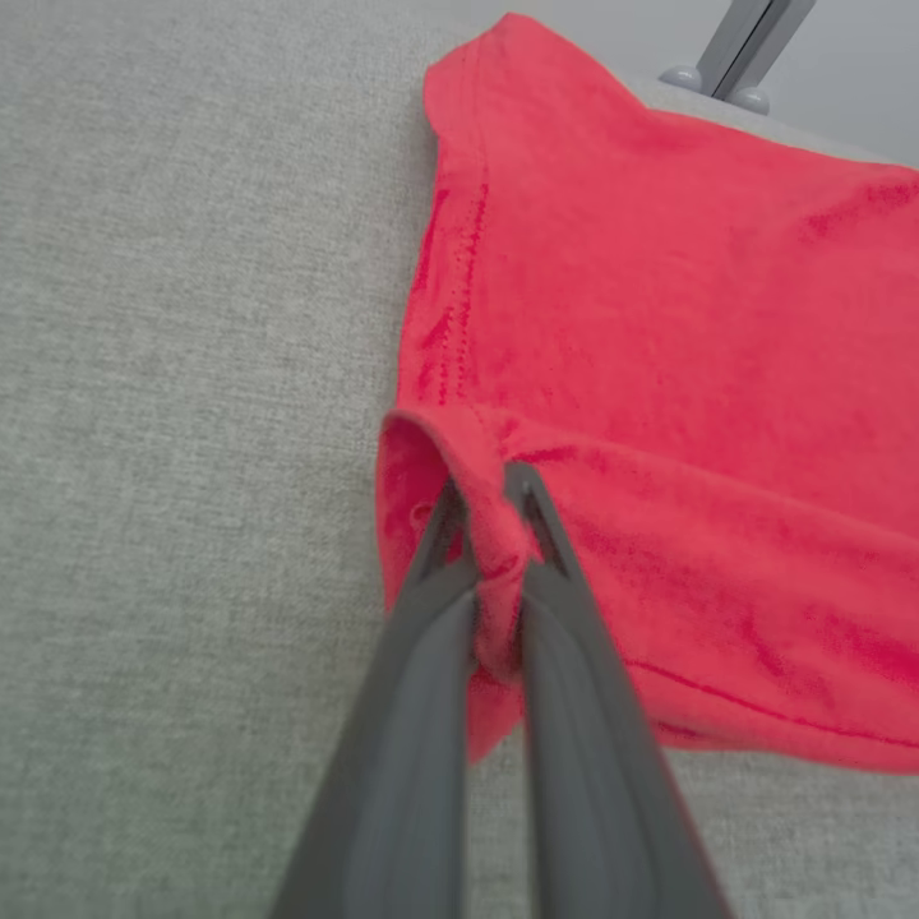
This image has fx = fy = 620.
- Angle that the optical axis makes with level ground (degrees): 62
